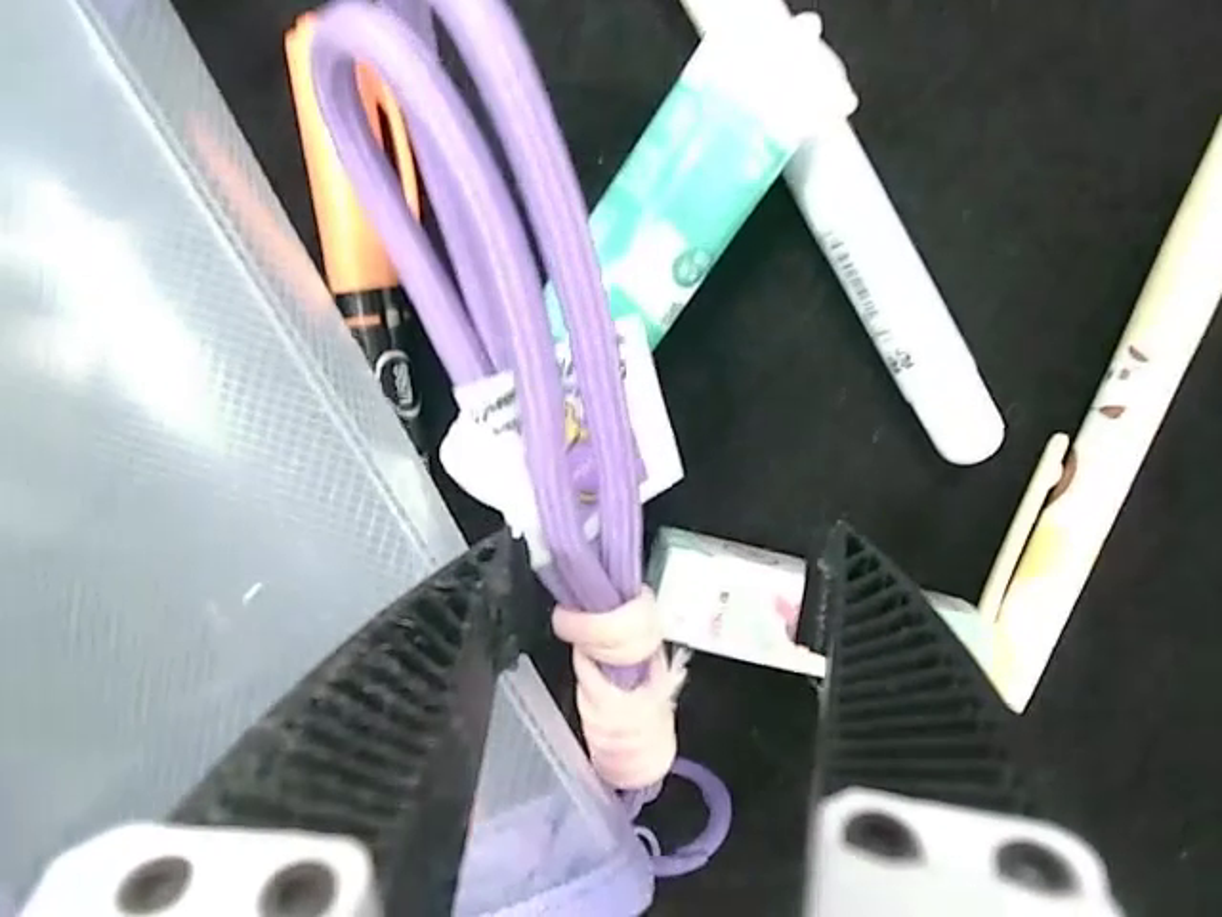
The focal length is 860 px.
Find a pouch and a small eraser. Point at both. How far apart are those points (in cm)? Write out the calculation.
Pouch: at (151, 497), depth ≈ 14.4 cm
Small eraser: at (736, 602), depth ≈ 14.7 cm
Offset across the image ≈ 9.9 cm
Depth offset = 14.7 - 14.4 = 0.3 cm
Distance = √(offset across the image² + depth offset²) = √(9.9² + 0.3²) = 9.9 cm
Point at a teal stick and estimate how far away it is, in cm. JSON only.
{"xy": [699, 182], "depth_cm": 13.3}
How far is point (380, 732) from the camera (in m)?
0.095
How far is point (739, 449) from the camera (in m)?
0.158
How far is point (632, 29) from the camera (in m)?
0.145
